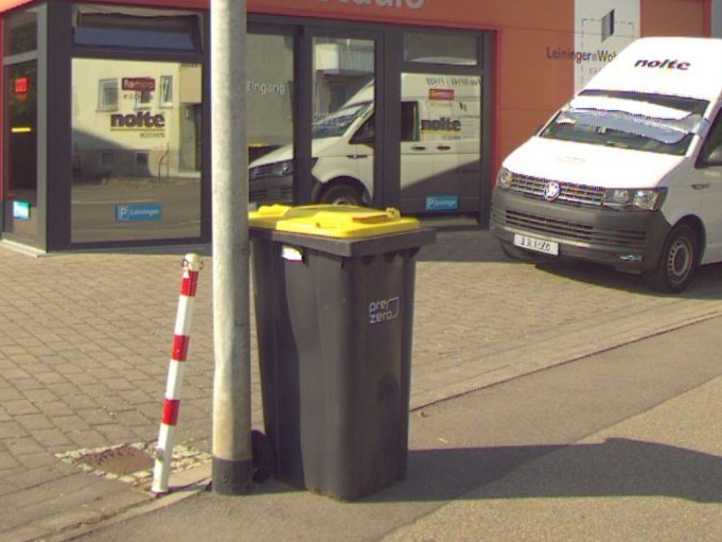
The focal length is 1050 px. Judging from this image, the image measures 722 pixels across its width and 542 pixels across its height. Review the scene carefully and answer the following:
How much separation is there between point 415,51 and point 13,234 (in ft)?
16.9

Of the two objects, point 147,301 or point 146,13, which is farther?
point 146,13

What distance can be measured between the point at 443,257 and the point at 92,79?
110 ft

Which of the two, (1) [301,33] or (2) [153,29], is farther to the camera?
(1) [301,33]

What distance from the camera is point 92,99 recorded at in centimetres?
4150

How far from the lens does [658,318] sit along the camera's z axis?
853 centimetres

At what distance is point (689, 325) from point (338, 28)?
212 inches

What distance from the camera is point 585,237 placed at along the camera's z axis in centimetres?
1016

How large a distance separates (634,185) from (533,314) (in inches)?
80.1

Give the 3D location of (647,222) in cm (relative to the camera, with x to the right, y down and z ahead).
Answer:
(254, -45, 991)

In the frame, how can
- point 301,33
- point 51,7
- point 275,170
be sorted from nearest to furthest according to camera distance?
point 51,7 < point 301,33 < point 275,170

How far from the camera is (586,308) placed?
9085 millimetres

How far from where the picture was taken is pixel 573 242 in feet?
32.9

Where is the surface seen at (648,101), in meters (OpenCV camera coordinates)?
(2.83, -1.64, 10.83)

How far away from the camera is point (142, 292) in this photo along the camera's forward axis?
8270mm

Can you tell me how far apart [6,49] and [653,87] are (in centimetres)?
686

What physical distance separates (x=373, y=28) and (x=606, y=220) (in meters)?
3.74

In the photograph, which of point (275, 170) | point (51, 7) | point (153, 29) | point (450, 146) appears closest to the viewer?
point (51, 7)

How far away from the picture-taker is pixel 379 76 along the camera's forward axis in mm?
12293

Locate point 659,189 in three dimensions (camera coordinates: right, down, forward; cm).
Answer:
(270, -74, 1005)

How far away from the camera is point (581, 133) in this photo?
35.1 ft

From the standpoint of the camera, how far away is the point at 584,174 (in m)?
10.1

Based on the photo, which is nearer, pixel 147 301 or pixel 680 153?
pixel 147 301
